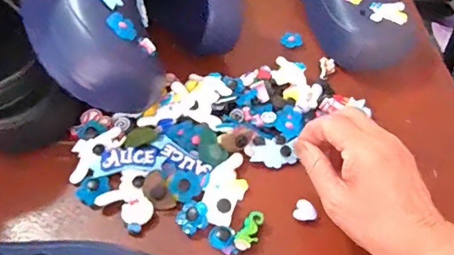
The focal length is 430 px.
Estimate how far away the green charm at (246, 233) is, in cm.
32.3
